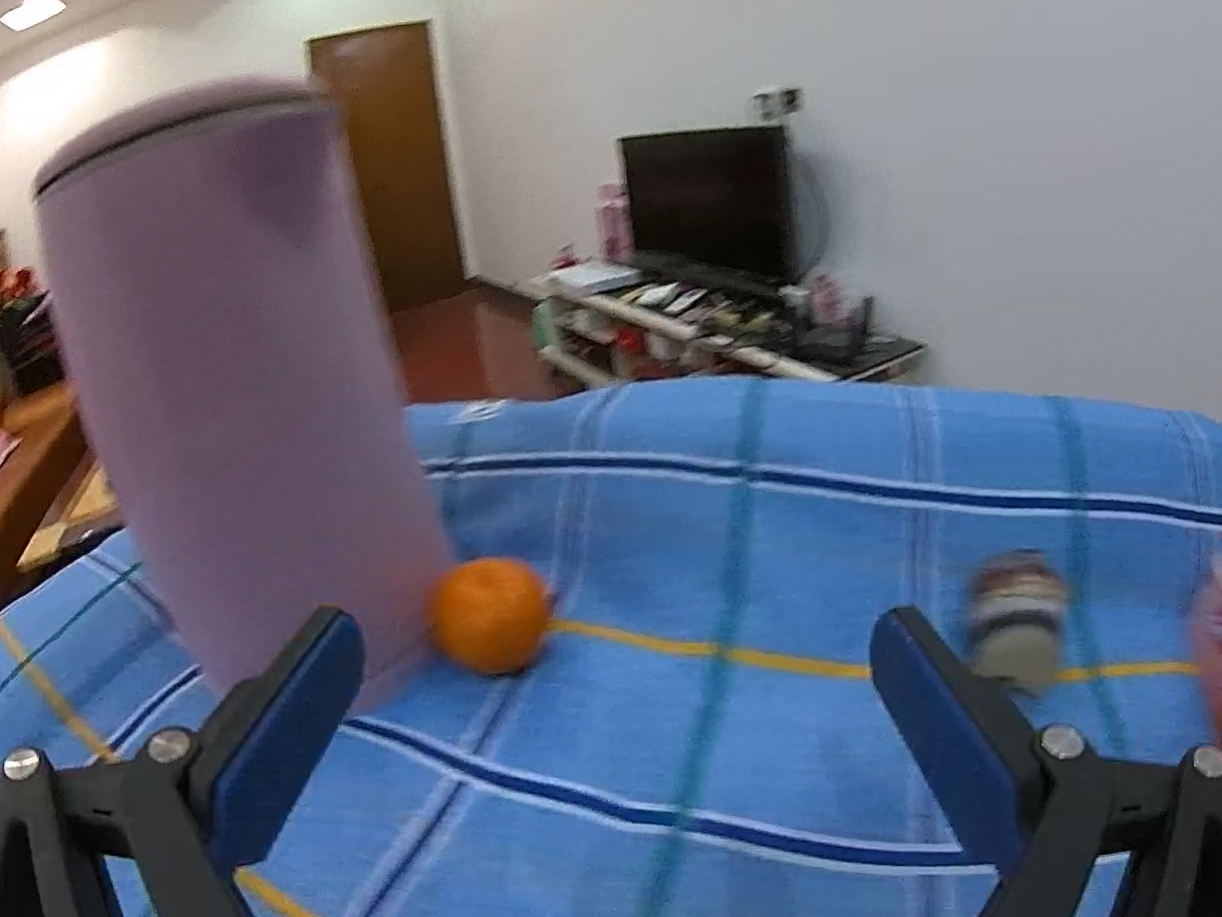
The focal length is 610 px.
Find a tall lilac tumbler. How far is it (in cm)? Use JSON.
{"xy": [222, 325], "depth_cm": 15.1}
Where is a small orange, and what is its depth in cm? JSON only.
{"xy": [490, 605], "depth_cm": 21.8}
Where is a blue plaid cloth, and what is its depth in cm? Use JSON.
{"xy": [679, 837], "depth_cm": 15.3}
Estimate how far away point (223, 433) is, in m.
0.161
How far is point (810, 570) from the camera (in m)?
0.235
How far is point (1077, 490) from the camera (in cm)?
21.5
